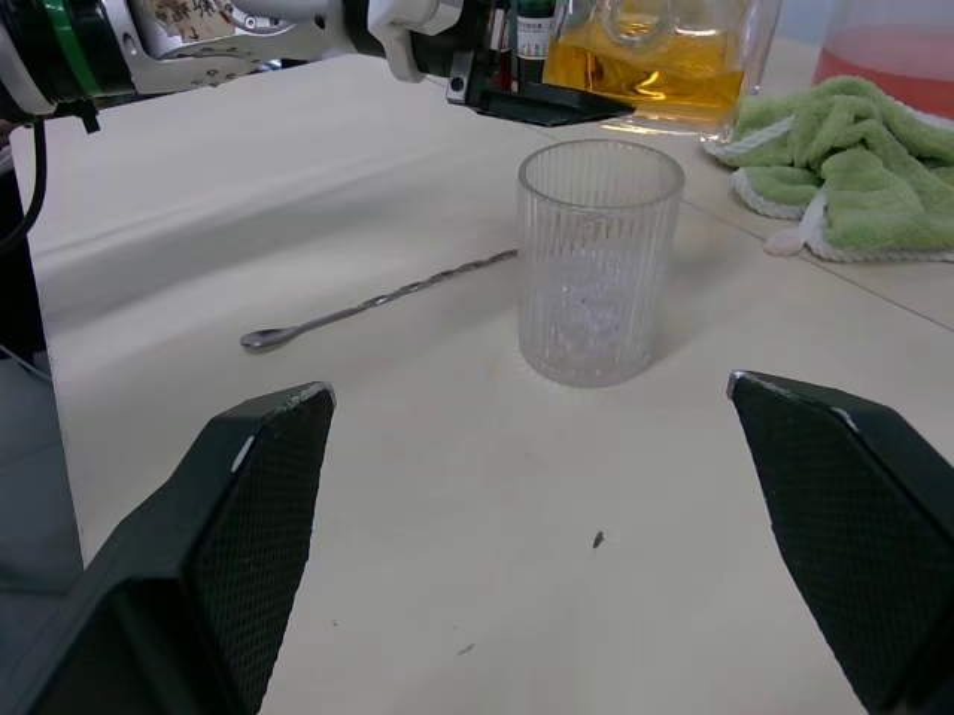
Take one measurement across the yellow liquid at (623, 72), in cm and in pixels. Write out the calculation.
Real size: about 8.9 cm
Opposite edges: (546, 65), (741, 83)
Size in pixels = sqrt((741 - 546)^2 + (83 - 65)^2) = 196 px
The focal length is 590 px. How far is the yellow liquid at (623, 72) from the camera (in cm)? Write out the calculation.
Depth = focal length * real size / size in pixels = 590 * 8.9 / 196 = 26.8 cm
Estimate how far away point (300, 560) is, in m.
0.085
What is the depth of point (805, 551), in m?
0.081
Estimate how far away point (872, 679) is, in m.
0.069
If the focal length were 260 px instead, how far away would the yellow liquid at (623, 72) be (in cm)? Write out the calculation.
Depth = focal length * real size / size in pixels = 260 * 8.9 / 196 = 11.8 cm
